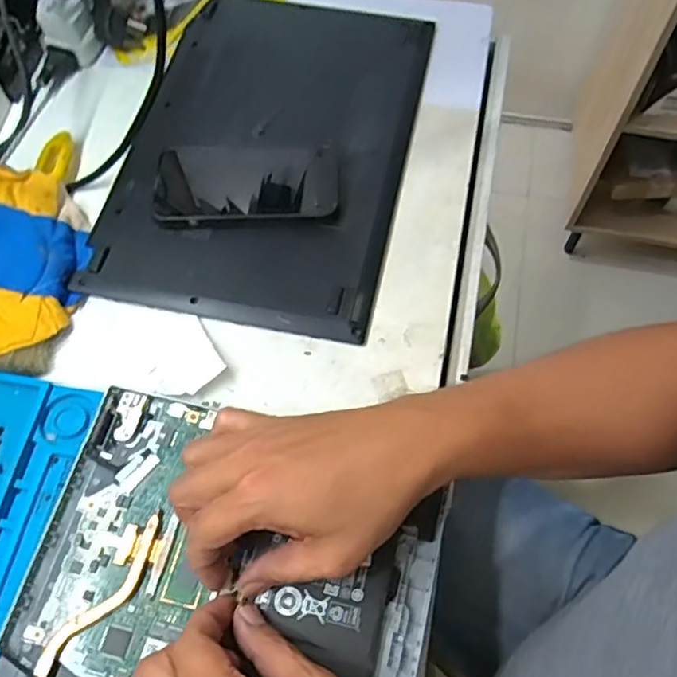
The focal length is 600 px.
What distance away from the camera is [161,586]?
0.357m

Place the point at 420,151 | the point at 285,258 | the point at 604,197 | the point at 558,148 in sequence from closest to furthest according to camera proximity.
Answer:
the point at 285,258 → the point at 420,151 → the point at 604,197 → the point at 558,148

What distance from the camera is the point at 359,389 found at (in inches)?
17.38

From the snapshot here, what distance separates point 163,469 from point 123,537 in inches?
1.90

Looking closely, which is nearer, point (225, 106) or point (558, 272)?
point (225, 106)

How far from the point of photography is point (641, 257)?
1339 millimetres

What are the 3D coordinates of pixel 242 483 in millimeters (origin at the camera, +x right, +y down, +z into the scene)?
(-49, 76, 307)

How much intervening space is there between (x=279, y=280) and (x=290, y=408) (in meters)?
0.103

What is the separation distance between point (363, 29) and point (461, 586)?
54.2 cm

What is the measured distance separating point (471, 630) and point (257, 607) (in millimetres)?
254

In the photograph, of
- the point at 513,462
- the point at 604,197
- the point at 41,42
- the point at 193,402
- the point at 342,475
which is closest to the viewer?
the point at 342,475

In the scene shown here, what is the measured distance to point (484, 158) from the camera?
55.3 cm

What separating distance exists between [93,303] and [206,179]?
474mm

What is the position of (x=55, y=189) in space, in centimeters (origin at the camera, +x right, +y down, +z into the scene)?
(-23.4, -12.0, 52.5)

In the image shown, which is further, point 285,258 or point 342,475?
point 285,258

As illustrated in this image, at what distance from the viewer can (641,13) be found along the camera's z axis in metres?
1.113

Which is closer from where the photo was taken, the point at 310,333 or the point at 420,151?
the point at 310,333

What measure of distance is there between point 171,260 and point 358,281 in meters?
0.148

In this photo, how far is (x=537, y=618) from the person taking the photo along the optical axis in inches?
19.27

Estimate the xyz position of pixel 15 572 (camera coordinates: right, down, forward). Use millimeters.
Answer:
(-206, 151, 379)

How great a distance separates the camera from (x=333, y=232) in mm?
498

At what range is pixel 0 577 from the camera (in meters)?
0.379

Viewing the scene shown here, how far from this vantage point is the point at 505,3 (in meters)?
1.199
